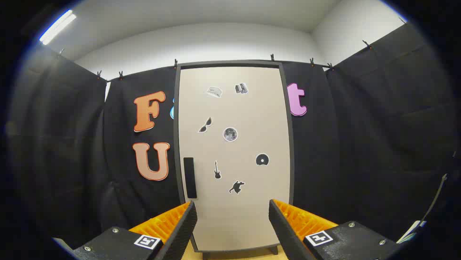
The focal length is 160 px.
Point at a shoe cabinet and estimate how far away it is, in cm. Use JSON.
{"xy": [235, 208], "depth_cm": 43.6}
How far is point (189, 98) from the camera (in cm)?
45.3
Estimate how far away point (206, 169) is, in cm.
44.0
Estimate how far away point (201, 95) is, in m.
0.456
